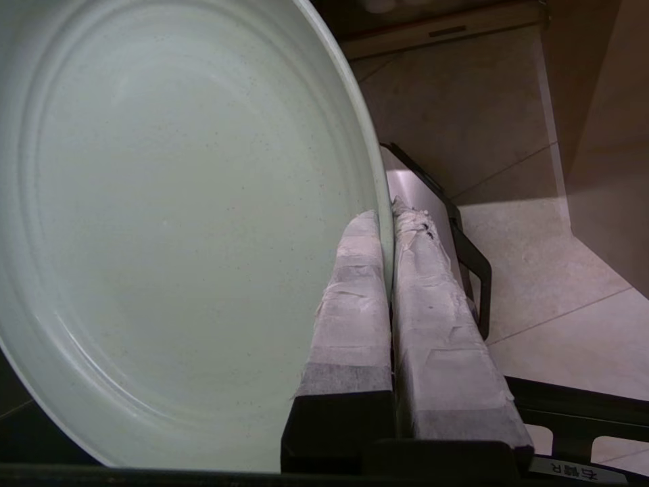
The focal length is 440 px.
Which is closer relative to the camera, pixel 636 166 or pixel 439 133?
pixel 636 166

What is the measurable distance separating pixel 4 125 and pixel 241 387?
0.148 metres

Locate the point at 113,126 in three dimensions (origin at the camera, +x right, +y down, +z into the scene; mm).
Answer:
(-86, -48, 184)

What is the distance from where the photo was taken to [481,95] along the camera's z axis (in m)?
0.902

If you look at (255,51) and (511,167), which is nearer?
(255,51)

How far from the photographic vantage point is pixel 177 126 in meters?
0.175

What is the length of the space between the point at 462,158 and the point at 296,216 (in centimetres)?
85.3

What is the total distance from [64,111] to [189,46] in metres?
0.067

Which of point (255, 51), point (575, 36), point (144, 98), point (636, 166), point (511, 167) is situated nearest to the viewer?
point (255, 51)

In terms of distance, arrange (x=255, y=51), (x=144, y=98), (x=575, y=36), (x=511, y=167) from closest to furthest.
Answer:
(x=255, y=51) < (x=144, y=98) < (x=575, y=36) < (x=511, y=167)

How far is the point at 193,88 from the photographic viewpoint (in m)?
0.167

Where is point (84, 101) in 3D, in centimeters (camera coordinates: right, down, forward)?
(-9.8, -5.8, 18.4)

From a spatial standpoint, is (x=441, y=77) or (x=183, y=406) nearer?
(x=183, y=406)

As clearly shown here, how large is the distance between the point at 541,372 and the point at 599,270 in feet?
0.850

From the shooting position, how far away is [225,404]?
0.610ft

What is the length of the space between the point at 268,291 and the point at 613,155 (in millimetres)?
447

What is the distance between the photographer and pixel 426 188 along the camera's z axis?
0.755m

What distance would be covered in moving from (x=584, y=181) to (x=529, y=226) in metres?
0.282

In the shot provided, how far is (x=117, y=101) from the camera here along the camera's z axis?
7.10 inches

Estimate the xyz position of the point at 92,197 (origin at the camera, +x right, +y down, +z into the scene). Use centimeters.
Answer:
(-10.1, -2.0, 19.7)

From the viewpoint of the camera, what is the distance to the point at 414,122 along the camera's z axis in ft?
3.167

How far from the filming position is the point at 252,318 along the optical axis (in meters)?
0.182

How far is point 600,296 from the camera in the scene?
881mm
